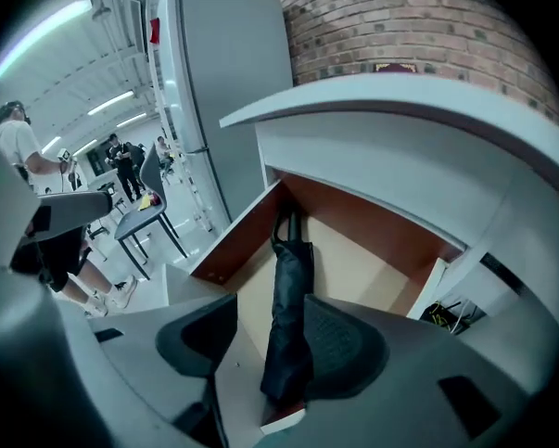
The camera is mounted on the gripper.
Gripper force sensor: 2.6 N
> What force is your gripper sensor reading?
2.6 N
> Check whether the distance from the camera to the open brown drawer at (357, 261) is below 0.39 m. Yes or no?
yes
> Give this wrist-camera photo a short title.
Gripper over a folded umbrella in a drawer
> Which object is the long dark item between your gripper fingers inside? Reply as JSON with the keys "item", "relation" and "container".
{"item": "dark folded umbrella", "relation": "in", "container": "open drawer"}
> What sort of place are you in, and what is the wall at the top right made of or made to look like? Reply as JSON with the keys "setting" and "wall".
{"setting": "indoor room with people and ceiling lights", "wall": "brick"}
